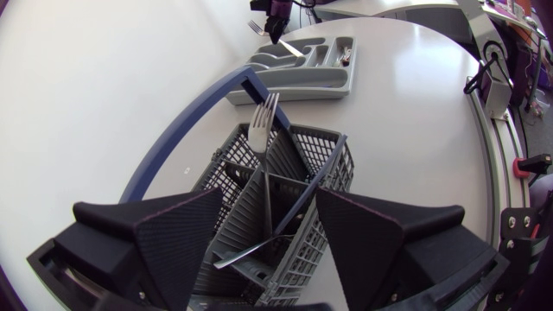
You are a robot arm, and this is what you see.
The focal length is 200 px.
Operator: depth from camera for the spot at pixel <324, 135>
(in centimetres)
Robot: 19.7 cm.
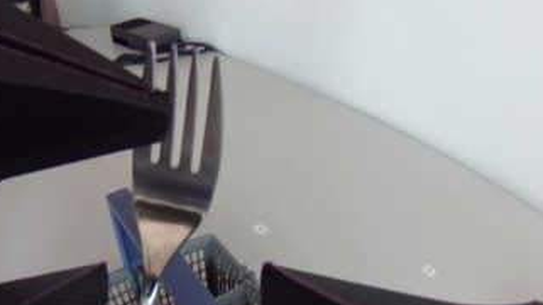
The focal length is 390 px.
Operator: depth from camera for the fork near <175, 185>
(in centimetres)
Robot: 10.9 cm.
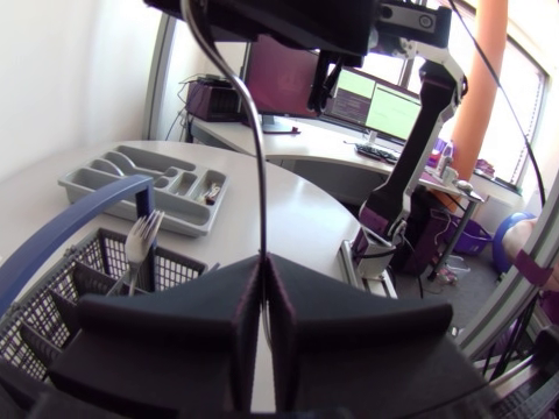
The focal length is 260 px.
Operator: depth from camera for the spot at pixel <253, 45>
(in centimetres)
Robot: 107.9 cm.
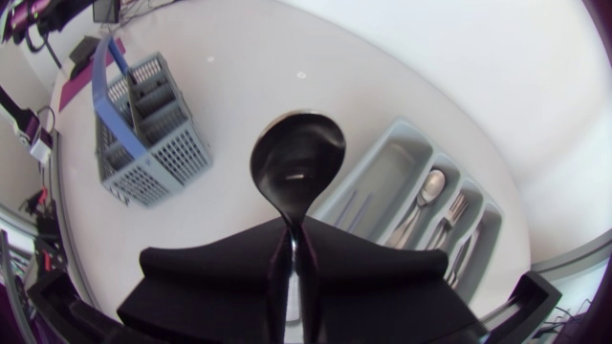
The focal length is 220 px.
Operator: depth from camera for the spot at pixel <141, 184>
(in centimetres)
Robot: 23.6 cm.
